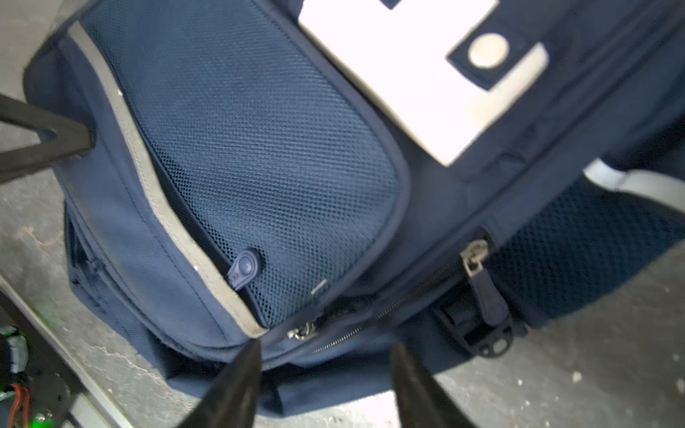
How far forward along the tool axis does the bag near (262, 214) sit relative to the gripper's fingertips, in centimetres? Leave out the unit.
4.1

For the bag near (262, 214), what's the left/right correction for the gripper, in centimetres? Leave out the unit. Count right as positive.
-3.1

Vertical offset of the bag near (262, 214) w.r.t. gripper axis, end-effector frame. Report lengths in centimetres. Leave out the unit. Count down as positive.
-3.5

